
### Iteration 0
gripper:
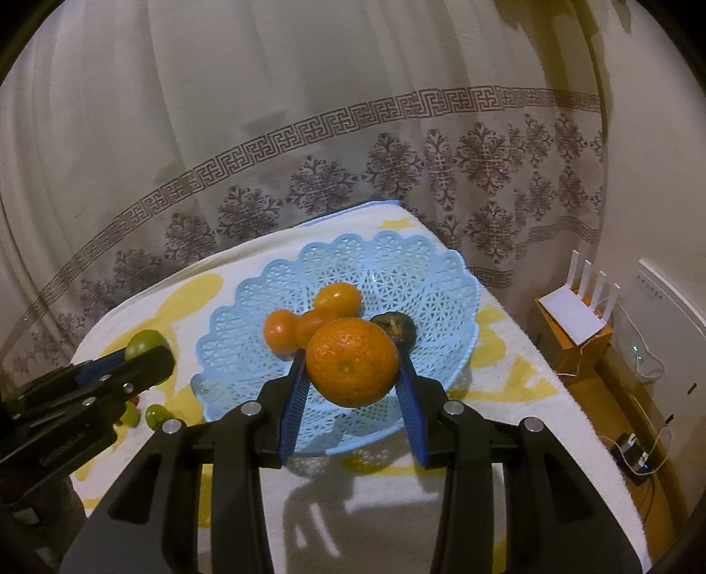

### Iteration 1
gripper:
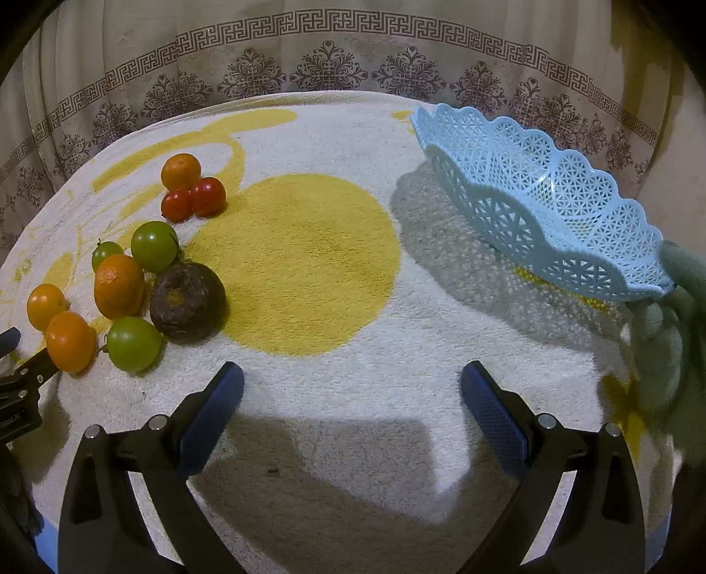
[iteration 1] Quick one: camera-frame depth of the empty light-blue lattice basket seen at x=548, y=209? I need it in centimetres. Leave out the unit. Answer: 17.7
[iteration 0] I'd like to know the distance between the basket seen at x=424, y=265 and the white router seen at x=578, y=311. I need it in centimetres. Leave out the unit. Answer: 78.3
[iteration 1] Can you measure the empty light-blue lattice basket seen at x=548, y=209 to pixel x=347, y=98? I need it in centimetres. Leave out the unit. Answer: 34.1
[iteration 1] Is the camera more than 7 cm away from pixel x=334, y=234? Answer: yes
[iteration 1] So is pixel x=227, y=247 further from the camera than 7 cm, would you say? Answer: yes
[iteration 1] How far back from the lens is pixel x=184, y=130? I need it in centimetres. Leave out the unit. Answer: 31.6
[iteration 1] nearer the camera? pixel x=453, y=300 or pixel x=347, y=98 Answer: pixel x=453, y=300
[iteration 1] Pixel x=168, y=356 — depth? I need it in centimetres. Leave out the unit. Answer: 11.2
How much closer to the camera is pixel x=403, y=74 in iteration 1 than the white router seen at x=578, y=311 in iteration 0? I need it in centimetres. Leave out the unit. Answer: 23.0
